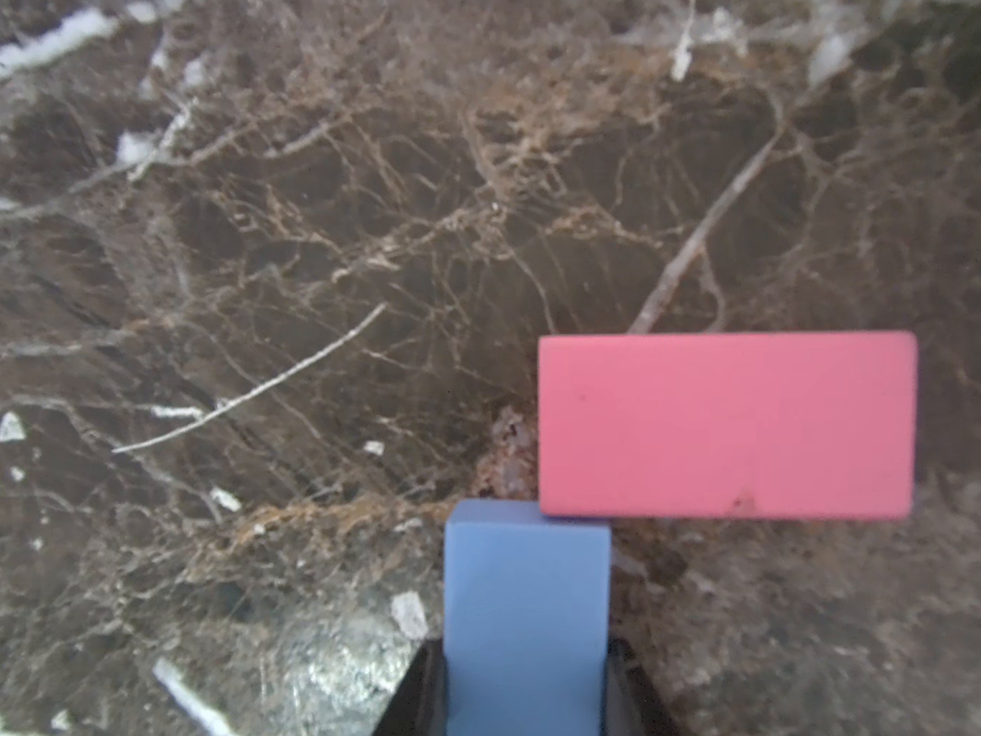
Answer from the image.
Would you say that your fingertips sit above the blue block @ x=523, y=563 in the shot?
no
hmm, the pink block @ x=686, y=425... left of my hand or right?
right
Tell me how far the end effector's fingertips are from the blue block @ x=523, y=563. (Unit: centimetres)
about 2.6 cm
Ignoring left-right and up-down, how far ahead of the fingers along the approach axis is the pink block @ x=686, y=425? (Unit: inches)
about 0.3 in
